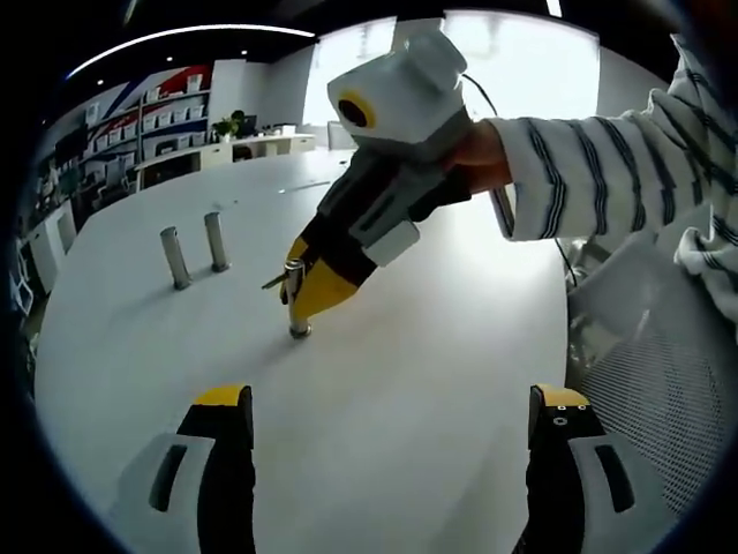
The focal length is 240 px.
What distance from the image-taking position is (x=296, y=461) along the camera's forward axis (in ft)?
0.35

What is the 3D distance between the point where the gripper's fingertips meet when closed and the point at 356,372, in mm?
59

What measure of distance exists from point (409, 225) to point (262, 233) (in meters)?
0.26

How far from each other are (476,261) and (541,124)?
228 mm

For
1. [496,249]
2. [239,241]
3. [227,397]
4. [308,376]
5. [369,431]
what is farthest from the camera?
[496,249]

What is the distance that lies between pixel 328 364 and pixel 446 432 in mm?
98

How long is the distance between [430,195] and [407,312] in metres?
0.12

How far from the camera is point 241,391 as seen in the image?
89 millimetres

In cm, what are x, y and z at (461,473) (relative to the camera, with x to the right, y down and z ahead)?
(4.7, 11.9, 11.2)

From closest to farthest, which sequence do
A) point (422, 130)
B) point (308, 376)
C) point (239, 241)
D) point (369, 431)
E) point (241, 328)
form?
point (422, 130) → point (369, 431) → point (308, 376) → point (241, 328) → point (239, 241)

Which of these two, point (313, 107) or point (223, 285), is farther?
point (313, 107)

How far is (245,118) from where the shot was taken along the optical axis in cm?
254.2

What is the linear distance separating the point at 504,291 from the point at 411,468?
24.1 cm

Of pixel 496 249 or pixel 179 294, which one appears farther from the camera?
pixel 496 249

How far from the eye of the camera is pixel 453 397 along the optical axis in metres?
0.16

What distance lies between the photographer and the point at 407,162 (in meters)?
0.14

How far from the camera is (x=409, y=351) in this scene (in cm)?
19.2

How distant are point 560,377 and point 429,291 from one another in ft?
0.56

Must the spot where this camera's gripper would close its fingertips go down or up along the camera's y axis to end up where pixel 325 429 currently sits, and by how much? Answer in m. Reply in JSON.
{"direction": "down", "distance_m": 0.033}

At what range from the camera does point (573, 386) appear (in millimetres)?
184

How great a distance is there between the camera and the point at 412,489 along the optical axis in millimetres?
103

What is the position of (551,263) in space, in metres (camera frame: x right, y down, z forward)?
(0.322, -0.037, 0.395)

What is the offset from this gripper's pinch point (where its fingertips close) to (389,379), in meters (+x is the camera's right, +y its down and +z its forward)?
(-0.001, 0.012, 0.052)

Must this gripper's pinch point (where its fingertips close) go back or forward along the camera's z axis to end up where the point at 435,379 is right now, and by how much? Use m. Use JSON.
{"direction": "forward", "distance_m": 0.057}

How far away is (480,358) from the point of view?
0.19 meters

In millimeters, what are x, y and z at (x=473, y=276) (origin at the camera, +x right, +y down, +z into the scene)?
(114, -8, 304)

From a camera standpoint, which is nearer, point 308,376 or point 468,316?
point 308,376
